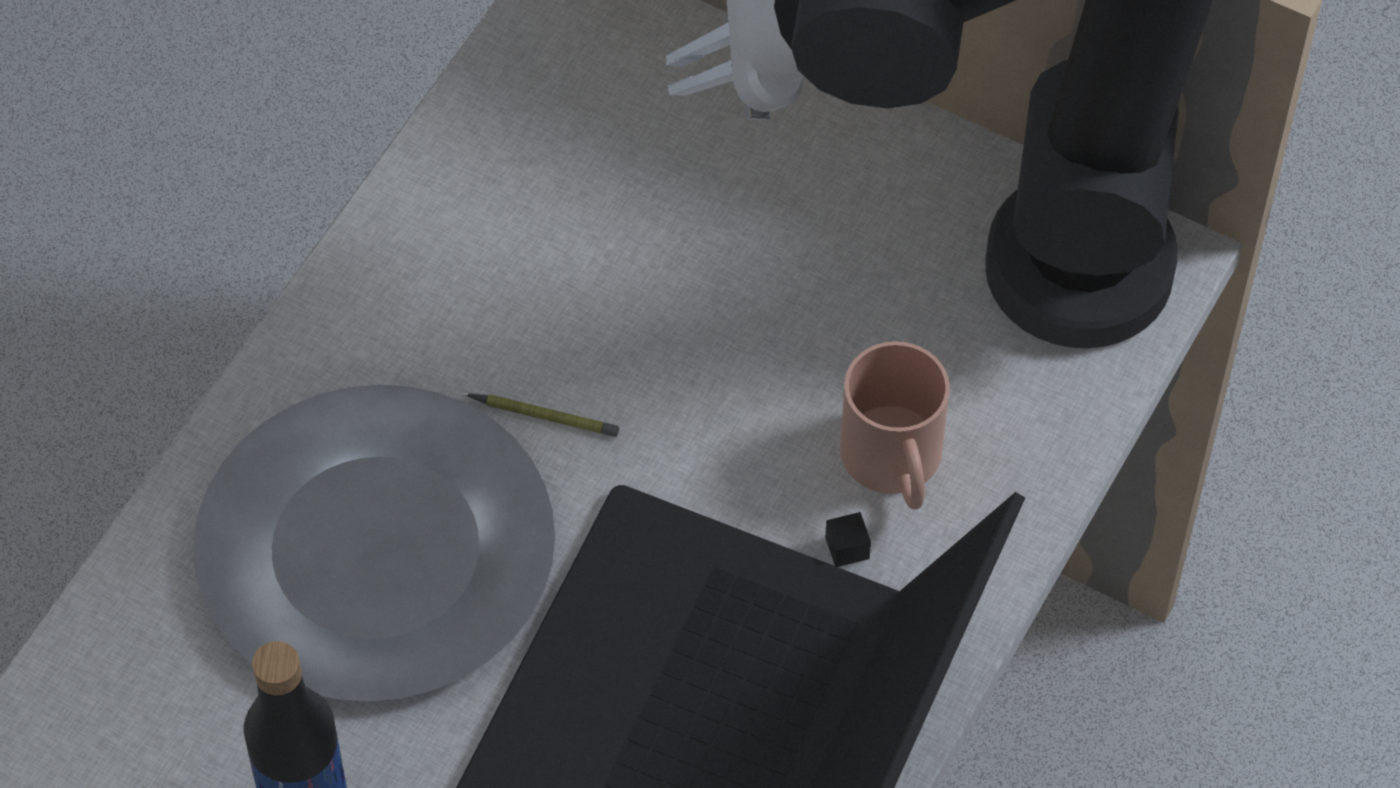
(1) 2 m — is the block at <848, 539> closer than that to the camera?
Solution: no
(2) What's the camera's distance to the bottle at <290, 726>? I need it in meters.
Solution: around 2.38 m
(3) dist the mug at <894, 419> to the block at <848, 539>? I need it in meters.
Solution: around 0.12 m
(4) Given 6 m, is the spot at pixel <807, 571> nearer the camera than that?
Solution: yes
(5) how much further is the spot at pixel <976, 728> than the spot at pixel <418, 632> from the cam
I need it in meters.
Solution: around 0.65 m
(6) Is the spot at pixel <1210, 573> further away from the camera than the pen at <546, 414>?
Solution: yes
